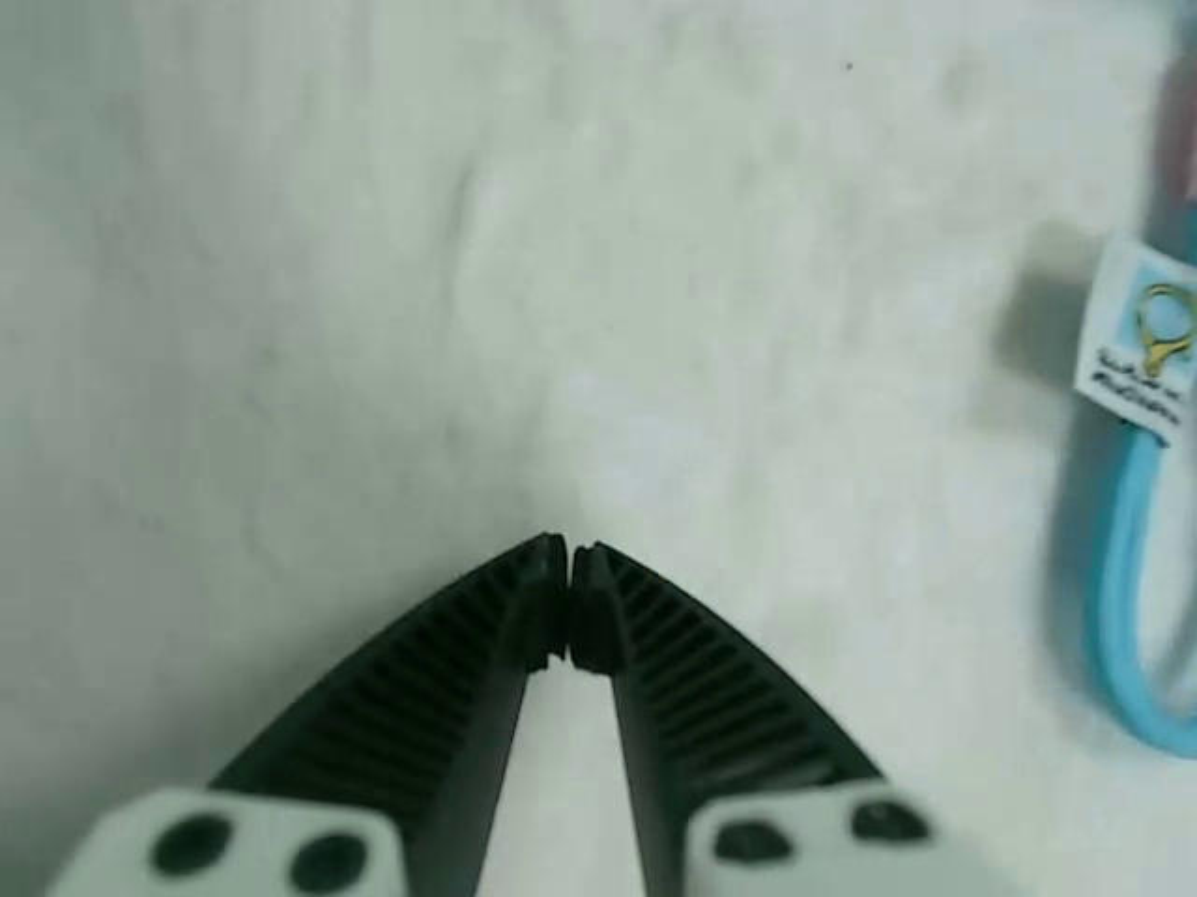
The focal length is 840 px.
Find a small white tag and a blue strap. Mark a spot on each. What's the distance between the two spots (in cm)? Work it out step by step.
Small white tag: at (1136, 365), depth: about 14.0 cm
Blue strap: at (1124, 683), depth: about 13.8 cm
Offset across the image: about 5.2 cm
Depth offset = 14.0 - 13.8 = 0.2 cm
Distance = sqrt(offset across the image^2 + depth offset^2) = sqrt(5.2^2 + 0.2^2) = 5.2 cm
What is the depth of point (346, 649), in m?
0.135
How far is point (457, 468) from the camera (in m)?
0.139
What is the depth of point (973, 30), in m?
0.161
